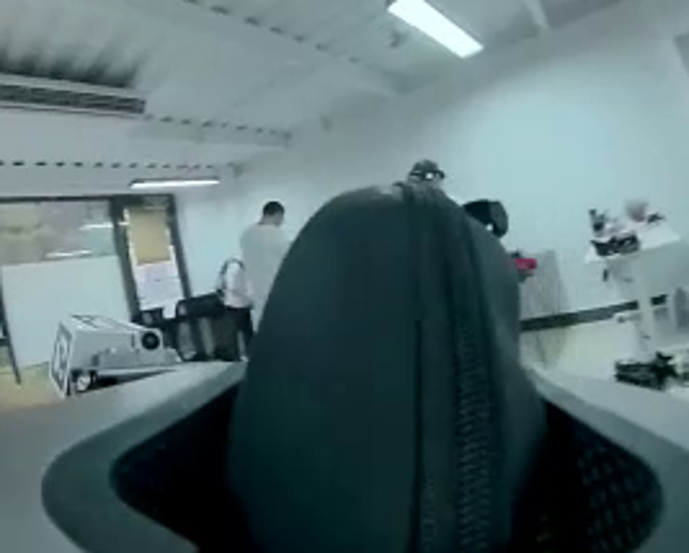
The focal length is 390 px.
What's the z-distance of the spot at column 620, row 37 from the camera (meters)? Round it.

Approx. 2.41 m.

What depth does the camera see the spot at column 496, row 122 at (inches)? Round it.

Approx. 132 in.

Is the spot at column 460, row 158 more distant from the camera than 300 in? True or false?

False.

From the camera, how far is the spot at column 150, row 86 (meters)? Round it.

Approx. 3.01 m.

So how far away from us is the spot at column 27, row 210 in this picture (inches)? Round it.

Approx. 171 in.

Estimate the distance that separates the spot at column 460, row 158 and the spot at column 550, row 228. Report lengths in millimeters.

Approx. 1138 mm.

